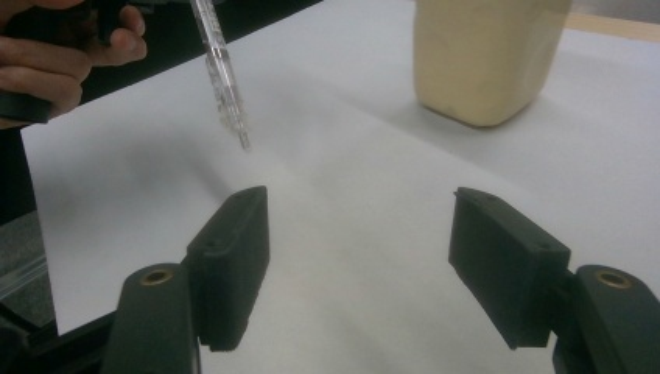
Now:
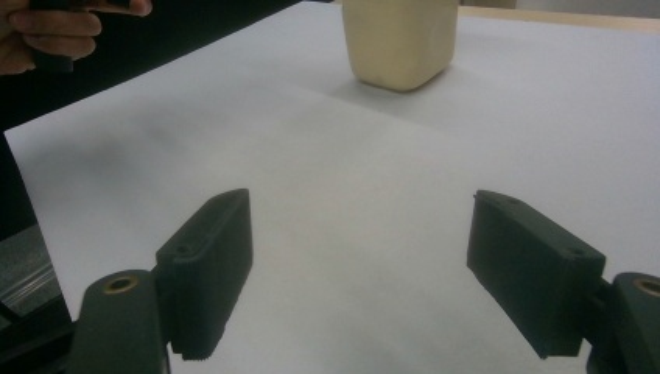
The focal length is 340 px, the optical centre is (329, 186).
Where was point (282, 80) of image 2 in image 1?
[327, 93]
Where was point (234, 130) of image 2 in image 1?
[271, 157]
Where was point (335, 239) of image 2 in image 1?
[401, 347]
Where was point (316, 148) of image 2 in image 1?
[371, 198]
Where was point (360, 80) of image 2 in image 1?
[424, 105]
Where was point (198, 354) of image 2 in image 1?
on the gripper
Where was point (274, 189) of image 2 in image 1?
[320, 253]
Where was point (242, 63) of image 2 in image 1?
[280, 64]
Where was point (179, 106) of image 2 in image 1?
[208, 116]
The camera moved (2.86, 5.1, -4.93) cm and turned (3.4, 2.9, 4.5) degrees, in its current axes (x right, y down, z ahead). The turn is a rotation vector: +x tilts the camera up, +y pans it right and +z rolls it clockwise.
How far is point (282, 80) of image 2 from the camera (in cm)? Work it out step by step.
In image 1: (327, 93)
Lens distortion: small
With the camera's turn undone = (327, 93) rotated by (-3.4, -2.9, -4.5) degrees = (304, 115)
Parallax in y = 115 - 80 = 35 px
Pixels from centre = 115 - 186 = -71 px
Depth = (focal length * move down - pixels from centre * move ahead) / parallax = (340 * 5.1 - (-71) * (-4.93)) / 35 = (1734 - 350.03) / 35 = 1383.97 / 35 = 39.5 cm
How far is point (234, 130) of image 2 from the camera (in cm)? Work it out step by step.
In image 1: (271, 157)
Lens distortion: small
With the camera's turn undone = (271, 157) rotated by (-3.4, -2.9, -4.5) degrees = (252, 182)
Parallax in y = 182 - 130 = 52 px
Pixels from centre = 182 - 186 = -4 px
Depth = (focal length * move down - pixels from centre * move ahead) / parallax = (340 * 5.1 - (-4) * (-4.93)) / 52 = (1734 - 19.72) / 52 = 1714.28 / 52 = 33.0 cm
